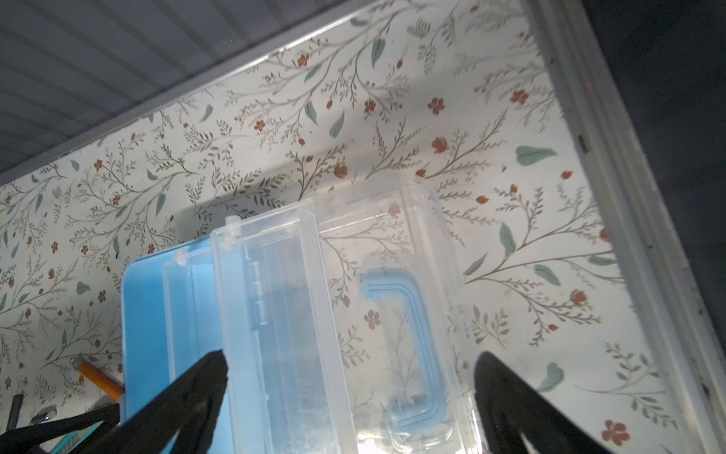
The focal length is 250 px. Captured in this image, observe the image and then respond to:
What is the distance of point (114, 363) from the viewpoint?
34.6 cm

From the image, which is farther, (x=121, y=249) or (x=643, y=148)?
(x=121, y=249)

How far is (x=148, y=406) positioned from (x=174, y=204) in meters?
0.344

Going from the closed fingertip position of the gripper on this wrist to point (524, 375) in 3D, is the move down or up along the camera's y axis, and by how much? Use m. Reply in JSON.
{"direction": "down", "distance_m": 0.070}

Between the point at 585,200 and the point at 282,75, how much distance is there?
13.46 inches

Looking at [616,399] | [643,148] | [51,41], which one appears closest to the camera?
[616,399]

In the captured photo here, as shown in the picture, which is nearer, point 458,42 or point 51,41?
point 458,42

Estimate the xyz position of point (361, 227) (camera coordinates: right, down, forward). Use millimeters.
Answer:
(12, 6, 268)

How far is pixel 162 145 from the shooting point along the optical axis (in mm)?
369

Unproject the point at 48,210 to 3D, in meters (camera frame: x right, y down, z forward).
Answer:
(-0.509, -0.018, 0.428)

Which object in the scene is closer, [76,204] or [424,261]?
[424,261]

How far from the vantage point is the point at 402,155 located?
26.5cm

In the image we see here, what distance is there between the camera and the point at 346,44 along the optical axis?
11.82 inches

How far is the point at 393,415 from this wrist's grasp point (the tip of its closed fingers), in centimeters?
19.1

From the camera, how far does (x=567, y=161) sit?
0.726ft

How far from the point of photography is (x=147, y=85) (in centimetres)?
39.5

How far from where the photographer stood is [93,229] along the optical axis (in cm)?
39.1

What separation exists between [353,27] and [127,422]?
35.8cm

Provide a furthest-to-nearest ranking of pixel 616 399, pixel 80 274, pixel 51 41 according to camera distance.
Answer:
pixel 80 274
pixel 51 41
pixel 616 399

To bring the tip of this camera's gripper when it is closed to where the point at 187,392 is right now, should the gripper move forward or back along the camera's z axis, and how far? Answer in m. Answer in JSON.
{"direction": "back", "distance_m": 0.020}

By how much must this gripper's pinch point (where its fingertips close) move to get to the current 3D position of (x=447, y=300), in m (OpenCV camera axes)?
(0.092, 0.018, 0.141)

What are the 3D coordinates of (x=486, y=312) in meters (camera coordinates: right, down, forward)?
(0.122, 0.076, 0.225)

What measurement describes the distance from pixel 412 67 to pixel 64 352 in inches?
23.83

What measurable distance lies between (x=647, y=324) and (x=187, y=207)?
0.479 metres

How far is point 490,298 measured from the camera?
226 millimetres

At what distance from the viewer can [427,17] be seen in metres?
0.275

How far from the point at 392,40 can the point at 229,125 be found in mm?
225
